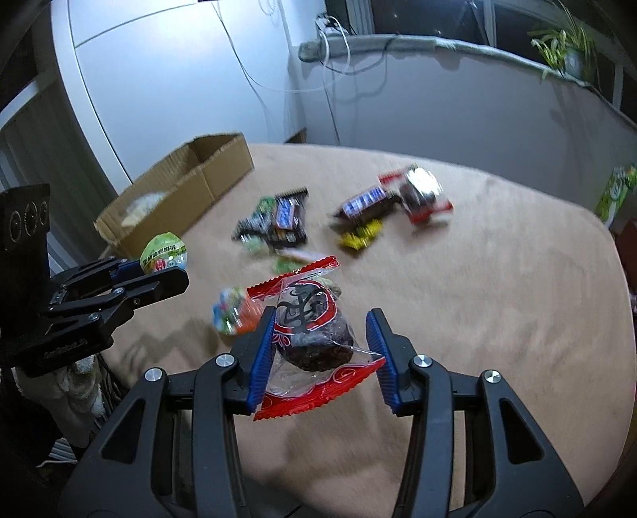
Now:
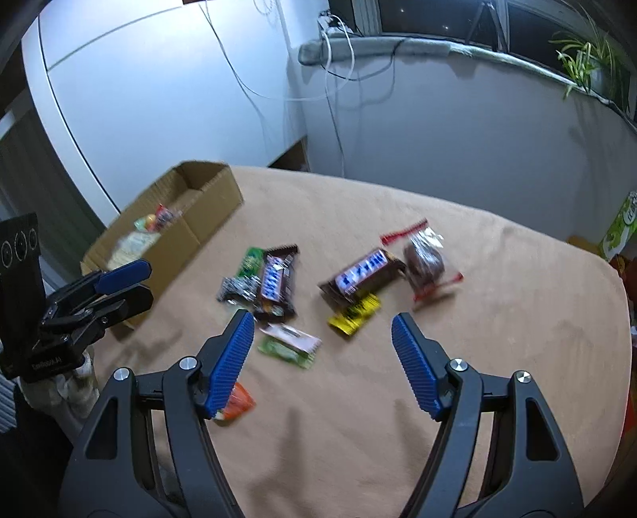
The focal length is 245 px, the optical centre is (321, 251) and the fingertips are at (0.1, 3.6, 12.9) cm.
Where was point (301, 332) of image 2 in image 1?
[312, 254]
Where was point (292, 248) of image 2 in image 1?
[302, 191]
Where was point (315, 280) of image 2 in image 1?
[323, 212]
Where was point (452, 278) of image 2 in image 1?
[444, 206]
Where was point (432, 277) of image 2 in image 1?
[426, 202]
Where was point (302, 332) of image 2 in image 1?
[313, 253]
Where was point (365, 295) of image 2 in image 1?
[369, 221]
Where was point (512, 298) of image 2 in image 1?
[500, 226]
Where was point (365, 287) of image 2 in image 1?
[368, 213]
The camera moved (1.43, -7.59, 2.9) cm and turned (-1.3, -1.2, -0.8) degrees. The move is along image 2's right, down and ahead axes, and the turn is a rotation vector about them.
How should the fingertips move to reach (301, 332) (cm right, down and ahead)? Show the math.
Match in image 1: (312, 254)
Lens distortion: small
Corrected for the turn = (312, 254) rotated by (1.3, 1.2, 0.8) degrees = (317, 248)
Shift in y = 248 − 332 = -84 px
Pixels from centre = 248 − 251 = -3 px
Depth = (focal length × move down − pixels from centre × move ahead) / shift = (245 × (-7.59) − (-3) × 2.9) / (-84) = (-1859.55 − (-8.7)) / (-84) = -1850.85 / (-84) = 22.0 cm
Right of the camera ≈ -2.0 cm
Down from the camera ≈ 7.6 cm
Offset = (right, down, depth) − fingertips = (-2.0, 7.6, 22.0) − (0.1, 3.6, 12.9) = (-2.1, 4.0, 9.1) cm
Between the fingers? no
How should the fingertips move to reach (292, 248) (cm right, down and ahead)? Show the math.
Match in image 1: (302, 191)
Lens distortion: small
Corrected for the turn = (302, 191) rotated by (1.3, 1.2, 0.8) degrees = (308, 185)
Shift in y = 185 − 248 = -63 px
Pixels from centre = 185 − 251 = -66 px
Depth = (focal length × move down − pixels from centre × move ahead) / shift = (245 × (-7.59) − (-66) × 2.9) / (-63) = (-1859.55 − (-191.4)) / (-63) = -1668.15 / (-63) = 26.5 cm
Right of the camera = (x − centre x) × depth / focal length = (292 − 321) × 26.5 / 245 = -3.1 cm
Down from the camera = (y − centre y) × depth / focal length = (248 − 251) × 26.5 / 245 = -0.3 cm
Offset = (right, down, depth) − fingertips = (-3.1, -0.3, 26.5) − (0.1, 3.6, 12.9) = (-3.2, -3.9, 13.6) cm
Between the fingers? no
